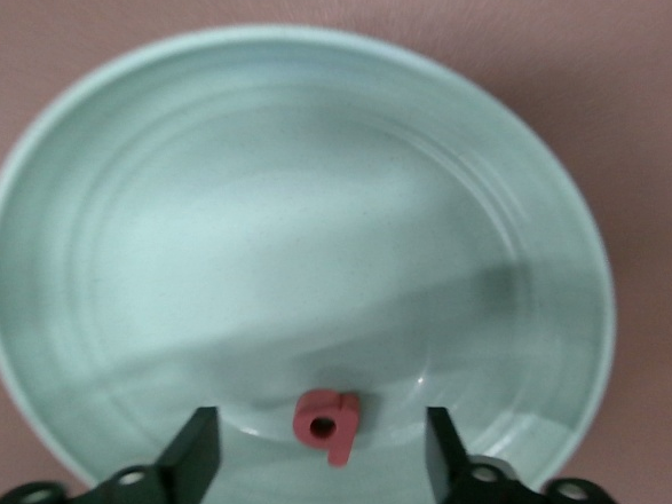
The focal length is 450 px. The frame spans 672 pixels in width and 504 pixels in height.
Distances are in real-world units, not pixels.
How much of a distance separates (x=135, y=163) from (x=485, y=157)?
10.5 centimetres

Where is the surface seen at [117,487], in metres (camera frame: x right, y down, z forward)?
(-0.052, 0.056, 0.106)

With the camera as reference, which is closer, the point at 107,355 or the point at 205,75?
the point at 205,75

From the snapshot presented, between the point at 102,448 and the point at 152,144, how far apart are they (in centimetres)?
11.7

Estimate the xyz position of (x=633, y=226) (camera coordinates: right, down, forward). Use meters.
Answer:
(0.099, -0.009, 0.143)

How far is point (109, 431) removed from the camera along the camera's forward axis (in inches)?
6.70

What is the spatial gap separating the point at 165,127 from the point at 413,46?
0.251 feet

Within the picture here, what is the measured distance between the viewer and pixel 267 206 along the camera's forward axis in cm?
14.4

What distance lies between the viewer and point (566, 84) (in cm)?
12.8

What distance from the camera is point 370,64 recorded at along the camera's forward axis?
10.8cm

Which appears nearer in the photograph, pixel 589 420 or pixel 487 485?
pixel 487 485

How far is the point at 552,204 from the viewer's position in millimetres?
120

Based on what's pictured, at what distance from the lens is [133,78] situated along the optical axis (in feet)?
0.376

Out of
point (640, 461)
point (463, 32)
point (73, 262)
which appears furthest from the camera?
point (640, 461)

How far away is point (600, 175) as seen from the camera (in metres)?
0.138

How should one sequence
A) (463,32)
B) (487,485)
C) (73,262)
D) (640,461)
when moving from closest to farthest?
1. (487,485)
2. (463,32)
3. (73,262)
4. (640,461)

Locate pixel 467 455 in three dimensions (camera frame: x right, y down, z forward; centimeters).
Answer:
(3.6, 5.6, 12.0)

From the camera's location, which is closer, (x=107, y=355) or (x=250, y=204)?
(x=250, y=204)

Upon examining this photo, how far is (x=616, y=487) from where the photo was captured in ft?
0.612

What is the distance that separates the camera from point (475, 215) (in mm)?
137

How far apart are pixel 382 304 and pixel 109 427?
0.377 ft

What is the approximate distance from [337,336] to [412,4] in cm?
10.9

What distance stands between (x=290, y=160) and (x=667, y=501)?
216 millimetres
